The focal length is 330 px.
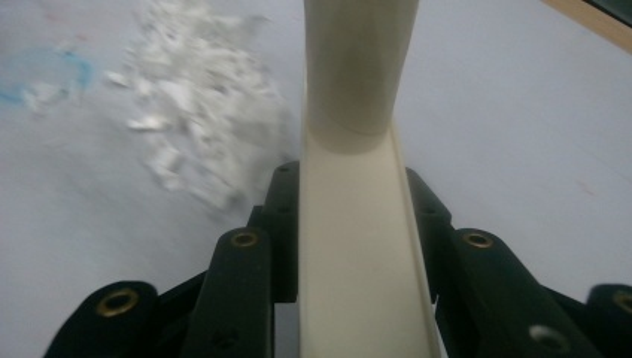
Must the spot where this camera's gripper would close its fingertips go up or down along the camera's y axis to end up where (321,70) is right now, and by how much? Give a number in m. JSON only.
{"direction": "up", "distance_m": 0.034}

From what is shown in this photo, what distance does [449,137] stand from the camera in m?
0.216

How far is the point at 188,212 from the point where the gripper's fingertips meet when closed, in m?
0.091

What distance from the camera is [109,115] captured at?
186mm

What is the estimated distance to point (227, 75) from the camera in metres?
0.210

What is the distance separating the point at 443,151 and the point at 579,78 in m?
0.165

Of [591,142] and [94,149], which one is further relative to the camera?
[591,142]

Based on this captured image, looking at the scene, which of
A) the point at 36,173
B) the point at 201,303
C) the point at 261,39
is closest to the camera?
the point at 201,303

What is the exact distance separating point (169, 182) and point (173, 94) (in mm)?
60

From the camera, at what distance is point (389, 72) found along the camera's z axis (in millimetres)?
81

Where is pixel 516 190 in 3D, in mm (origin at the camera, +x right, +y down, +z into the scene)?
(127, 7, 203)

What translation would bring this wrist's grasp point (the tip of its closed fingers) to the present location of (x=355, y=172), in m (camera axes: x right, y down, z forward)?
(0.002, -0.008, -0.023)

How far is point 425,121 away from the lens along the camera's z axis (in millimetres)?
220

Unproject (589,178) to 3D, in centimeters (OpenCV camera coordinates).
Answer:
(18.5, 0.0, 21.7)

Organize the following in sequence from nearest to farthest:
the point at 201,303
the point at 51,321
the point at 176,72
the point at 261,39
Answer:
1. the point at 201,303
2. the point at 51,321
3. the point at 176,72
4. the point at 261,39

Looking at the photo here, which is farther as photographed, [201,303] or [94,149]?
[94,149]

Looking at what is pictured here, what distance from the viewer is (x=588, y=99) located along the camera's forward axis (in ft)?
0.846

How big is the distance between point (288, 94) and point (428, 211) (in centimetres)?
14.9

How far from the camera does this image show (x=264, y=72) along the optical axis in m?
0.218

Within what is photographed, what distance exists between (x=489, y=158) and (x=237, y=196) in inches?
6.39

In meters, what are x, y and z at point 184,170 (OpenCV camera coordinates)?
(-0.071, -0.004, 0.175)

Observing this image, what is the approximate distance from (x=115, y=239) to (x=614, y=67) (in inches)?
15.85

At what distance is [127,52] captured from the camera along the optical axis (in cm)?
21.0

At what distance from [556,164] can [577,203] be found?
0.095 ft

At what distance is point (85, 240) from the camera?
15.1cm

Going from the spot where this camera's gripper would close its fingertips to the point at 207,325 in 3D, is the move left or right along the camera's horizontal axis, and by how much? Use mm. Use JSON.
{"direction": "left", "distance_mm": 26}

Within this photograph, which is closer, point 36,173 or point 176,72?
point 36,173
